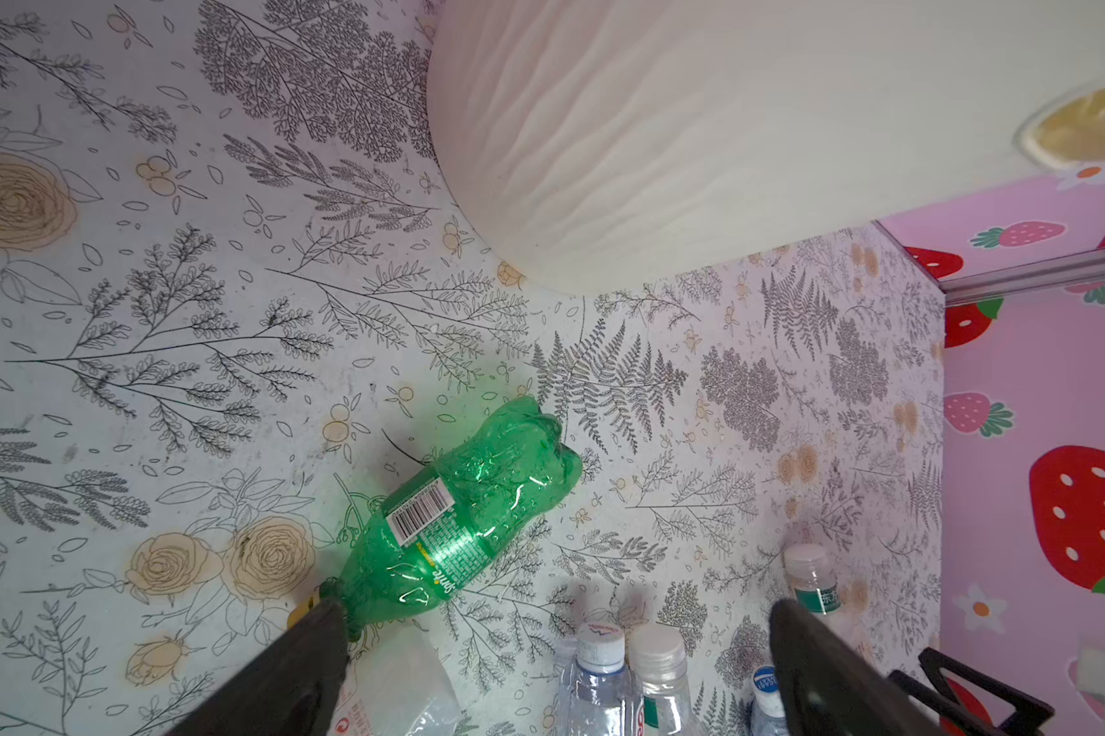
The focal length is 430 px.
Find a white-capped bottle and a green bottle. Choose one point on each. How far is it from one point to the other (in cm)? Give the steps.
White-capped bottle: at (655, 644), depth ≈ 30.9 cm
Green bottle: at (452, 518), depth ≈ 21.5 cm
Gap in the image plane ≈ 16.5 cm
Depth gap = 30.9 - 21.5 = 9.4 cm
Straight-line distance = √(gap in the image plane² + depth gap²) = √(16.5² + 9.4²) = 19.0 cm
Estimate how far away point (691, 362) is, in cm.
39.8
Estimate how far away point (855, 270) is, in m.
0.578
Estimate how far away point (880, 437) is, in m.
0.581
